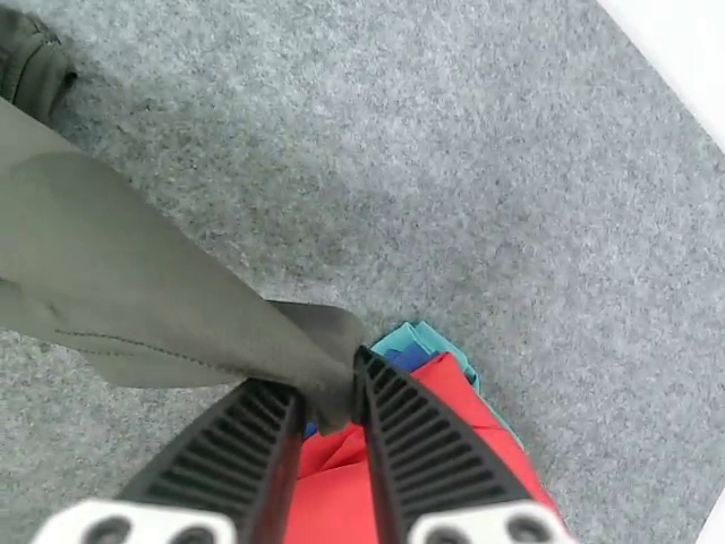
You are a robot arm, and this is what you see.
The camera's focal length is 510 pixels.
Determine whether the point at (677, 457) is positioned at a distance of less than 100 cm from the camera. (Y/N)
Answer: Y
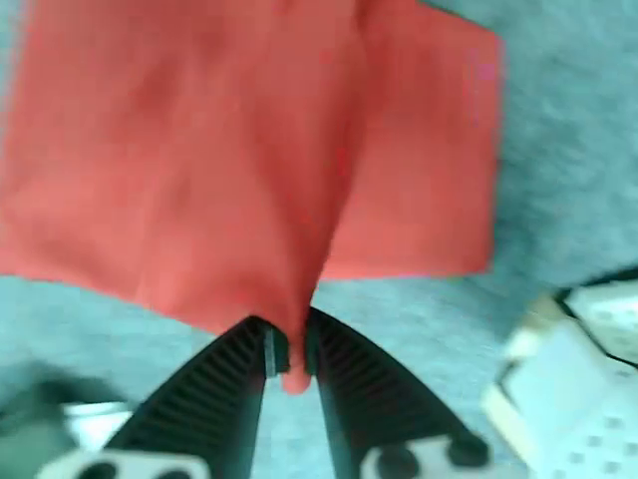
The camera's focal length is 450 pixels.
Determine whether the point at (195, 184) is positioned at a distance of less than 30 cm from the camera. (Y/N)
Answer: Y
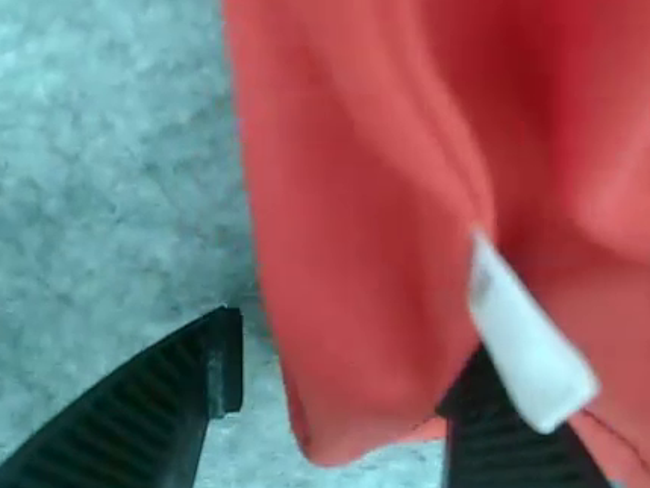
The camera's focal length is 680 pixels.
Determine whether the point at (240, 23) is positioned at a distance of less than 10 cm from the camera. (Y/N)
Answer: Y
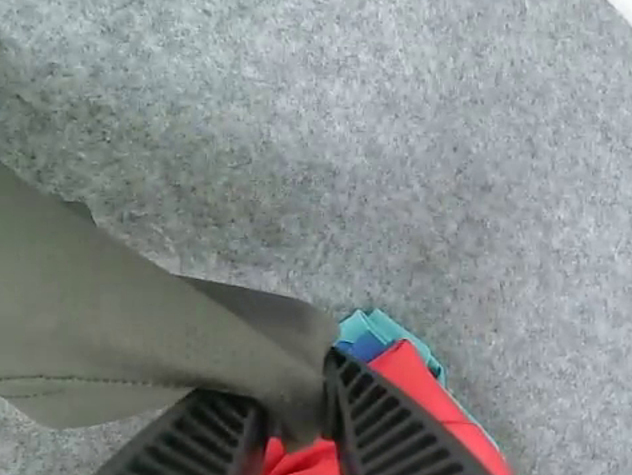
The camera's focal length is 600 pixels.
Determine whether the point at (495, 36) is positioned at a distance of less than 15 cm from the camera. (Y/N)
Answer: N
